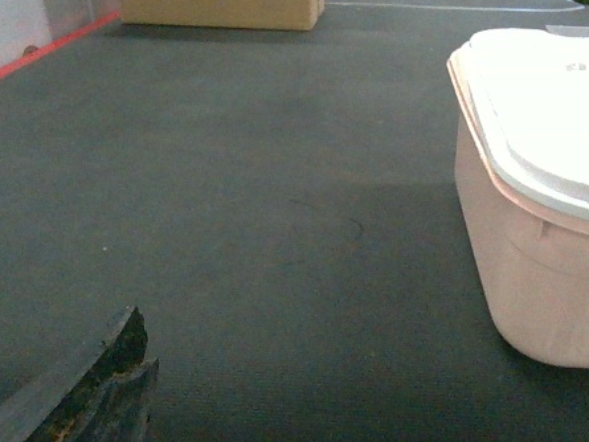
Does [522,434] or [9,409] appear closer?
[9,409]

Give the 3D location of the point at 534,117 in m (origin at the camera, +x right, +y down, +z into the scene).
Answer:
(0.152, -0.067, 0.328)

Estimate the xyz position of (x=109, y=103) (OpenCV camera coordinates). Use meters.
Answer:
(-0.283, -0.180, 0.828)

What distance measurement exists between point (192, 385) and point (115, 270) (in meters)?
0.146

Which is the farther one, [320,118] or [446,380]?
[320,118]

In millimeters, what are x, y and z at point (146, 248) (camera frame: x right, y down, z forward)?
(-136, 24, 500)

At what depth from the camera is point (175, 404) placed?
37.0cm

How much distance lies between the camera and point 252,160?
0.652m

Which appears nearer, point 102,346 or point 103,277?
point 102,346

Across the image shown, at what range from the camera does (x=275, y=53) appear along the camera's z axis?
1056 millimetres

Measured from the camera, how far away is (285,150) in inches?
26.69

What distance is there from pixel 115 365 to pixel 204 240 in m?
0.424

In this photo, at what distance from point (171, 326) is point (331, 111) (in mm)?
470

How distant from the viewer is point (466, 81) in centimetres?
43.0

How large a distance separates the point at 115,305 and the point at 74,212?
0.558 feet

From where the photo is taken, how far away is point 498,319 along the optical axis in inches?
14.37

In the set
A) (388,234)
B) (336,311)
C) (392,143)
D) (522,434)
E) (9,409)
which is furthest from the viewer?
(392,143)

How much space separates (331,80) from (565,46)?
1.636 ft

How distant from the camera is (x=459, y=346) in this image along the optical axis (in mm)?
384

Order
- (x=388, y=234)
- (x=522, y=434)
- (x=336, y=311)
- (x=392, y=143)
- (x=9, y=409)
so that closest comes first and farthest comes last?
(x=9, y=409), (x=522, y=434), (x=336, y=311), (x=388, y=234), (x=392, y=143)

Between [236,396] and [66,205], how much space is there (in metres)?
0.310

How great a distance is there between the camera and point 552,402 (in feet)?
1.141

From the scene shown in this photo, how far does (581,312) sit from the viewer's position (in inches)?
12.20
